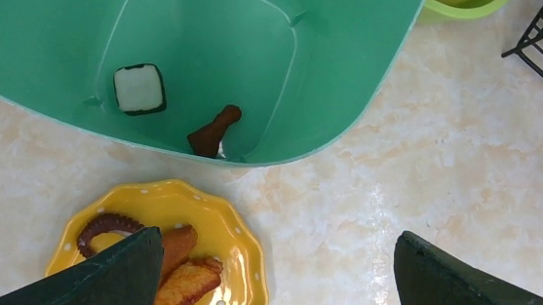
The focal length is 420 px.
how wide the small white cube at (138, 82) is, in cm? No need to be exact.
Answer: Maybe 4 cm.
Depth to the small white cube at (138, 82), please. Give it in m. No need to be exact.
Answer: I'd say 0.37 m.
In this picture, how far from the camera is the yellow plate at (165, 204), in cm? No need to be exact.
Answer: Maybe 39 cm.
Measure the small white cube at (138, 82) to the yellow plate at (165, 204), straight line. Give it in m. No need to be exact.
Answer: About 0.11 m, straight-line.
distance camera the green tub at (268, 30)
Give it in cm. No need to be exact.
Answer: The camera is 41 cm from the green tub at (268, 30).
